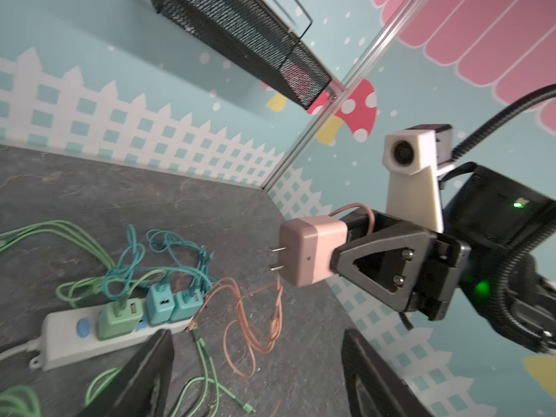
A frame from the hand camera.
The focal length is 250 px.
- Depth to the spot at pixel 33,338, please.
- 26 cm
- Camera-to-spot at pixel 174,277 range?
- 44 cm
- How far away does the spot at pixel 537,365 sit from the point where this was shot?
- 59 cm
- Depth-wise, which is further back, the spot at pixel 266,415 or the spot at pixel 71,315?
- The spot at pixel 266,415
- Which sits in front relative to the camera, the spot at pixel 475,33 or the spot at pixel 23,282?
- The spot at pixel 23,282
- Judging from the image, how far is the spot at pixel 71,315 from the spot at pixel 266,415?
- 32 cm
